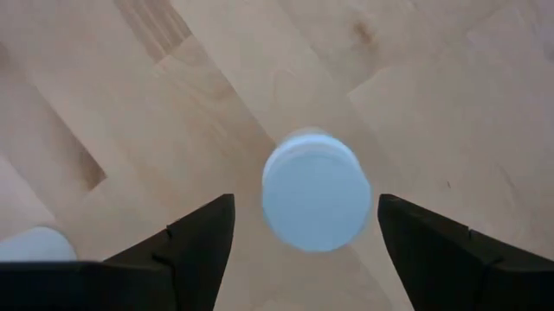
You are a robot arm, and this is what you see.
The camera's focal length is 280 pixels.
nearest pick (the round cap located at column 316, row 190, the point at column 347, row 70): round cap located at column 316, row 190
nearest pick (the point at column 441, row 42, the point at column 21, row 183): point at column 441, row 42
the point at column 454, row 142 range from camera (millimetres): 154
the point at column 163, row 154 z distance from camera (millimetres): 164
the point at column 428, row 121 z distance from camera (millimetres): 153
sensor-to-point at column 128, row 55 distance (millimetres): 157
